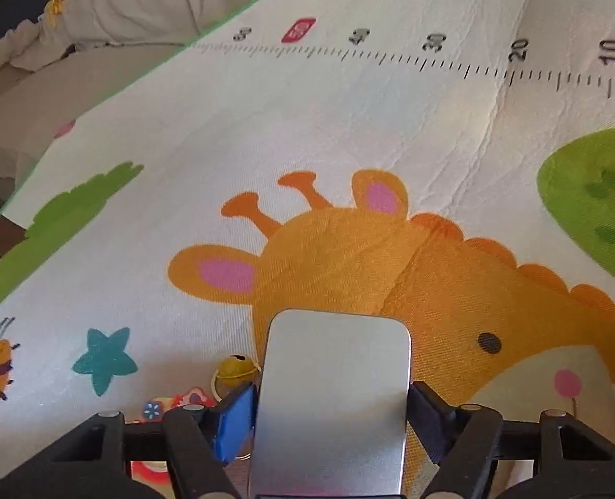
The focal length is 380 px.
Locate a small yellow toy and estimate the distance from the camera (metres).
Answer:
(235,367), 0.196 metres

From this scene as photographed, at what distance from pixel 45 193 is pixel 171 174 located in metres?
0.234

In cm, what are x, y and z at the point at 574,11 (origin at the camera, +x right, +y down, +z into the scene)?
(25.9, -25.4, 26.3)

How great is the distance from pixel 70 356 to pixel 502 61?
0.450m

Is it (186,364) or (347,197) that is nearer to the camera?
(186,364)

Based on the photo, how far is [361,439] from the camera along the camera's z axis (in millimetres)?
106

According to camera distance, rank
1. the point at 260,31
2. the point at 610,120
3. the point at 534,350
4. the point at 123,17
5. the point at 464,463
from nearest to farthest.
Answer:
the point at 464,463, the point at 534,350, the point at 610,120, the point at 260,31, the point at 123,17

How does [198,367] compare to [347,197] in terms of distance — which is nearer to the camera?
[198,367]

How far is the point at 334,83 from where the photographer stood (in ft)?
1.330

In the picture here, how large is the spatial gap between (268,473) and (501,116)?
34.6 centimetres

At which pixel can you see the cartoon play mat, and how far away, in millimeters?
(377, 118), 355 millimeters

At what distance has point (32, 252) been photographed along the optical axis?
1.042 feet

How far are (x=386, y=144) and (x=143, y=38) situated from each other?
1.181 m

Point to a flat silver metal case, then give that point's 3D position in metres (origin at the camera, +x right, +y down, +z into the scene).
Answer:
(333, 403), at (0.008, 0.047, 0.112)

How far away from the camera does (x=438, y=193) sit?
288 mm

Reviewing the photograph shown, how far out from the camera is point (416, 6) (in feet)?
1.337

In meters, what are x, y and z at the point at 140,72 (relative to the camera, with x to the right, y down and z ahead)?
(-0.434, -0.468, 0.862)

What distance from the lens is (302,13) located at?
502 millimetres

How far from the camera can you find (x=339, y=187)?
11.48 inches

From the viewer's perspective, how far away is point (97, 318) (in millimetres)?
226
